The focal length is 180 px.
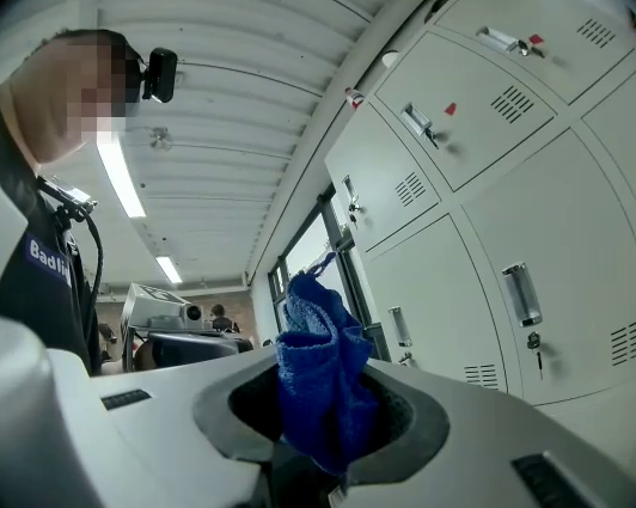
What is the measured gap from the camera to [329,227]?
187.3cm

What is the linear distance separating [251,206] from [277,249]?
37.23 inches

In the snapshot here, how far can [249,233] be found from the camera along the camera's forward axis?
284.1 centimetres

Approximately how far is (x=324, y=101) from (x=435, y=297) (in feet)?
5.391

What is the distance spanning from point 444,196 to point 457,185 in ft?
0.116

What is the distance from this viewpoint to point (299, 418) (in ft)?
0.209

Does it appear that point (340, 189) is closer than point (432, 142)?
No

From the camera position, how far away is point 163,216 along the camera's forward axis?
1.911m

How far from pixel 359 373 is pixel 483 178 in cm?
39.0

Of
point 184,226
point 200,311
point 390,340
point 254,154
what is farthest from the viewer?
point 184,226

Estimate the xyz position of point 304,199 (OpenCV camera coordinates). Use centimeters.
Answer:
(-16.3, -64.2, 206.9)

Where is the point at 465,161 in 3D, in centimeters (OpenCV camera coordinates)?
(28.9, -18.6, 27.4)

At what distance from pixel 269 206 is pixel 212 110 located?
1389 millimetres

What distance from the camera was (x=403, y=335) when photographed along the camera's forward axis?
417mm

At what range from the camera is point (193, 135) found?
1.229 metres

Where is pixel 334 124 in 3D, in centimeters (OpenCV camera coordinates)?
(12.1, -105.7, 130.4)

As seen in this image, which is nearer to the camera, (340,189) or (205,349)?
(205,349)

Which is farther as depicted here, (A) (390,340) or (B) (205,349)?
(A) (390,340)

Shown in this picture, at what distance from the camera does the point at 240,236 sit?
2839 millimetres

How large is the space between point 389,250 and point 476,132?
339 millimetres

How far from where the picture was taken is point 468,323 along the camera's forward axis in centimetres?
28.0

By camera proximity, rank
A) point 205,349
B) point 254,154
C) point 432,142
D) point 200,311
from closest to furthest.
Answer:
point 205,349 < point 200,311 < point 432,142 < point 254,154

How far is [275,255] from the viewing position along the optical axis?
10.543 ft
